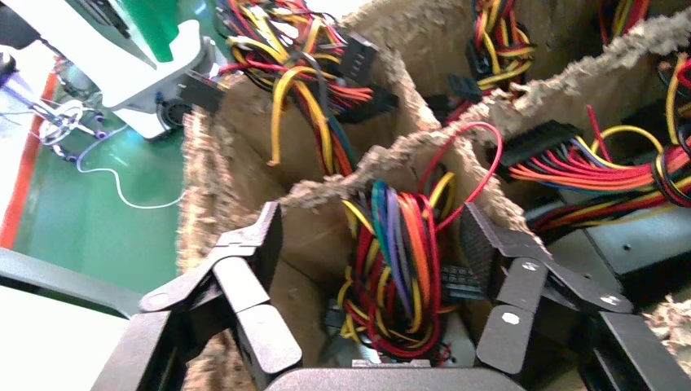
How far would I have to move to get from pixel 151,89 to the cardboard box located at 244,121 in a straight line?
Approximately 1487 mm.
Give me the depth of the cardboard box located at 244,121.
Close to 223 mm.
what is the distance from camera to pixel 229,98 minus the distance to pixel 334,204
Around 33 mm, I think.
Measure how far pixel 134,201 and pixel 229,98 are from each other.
About 1551 mm, straight-line.
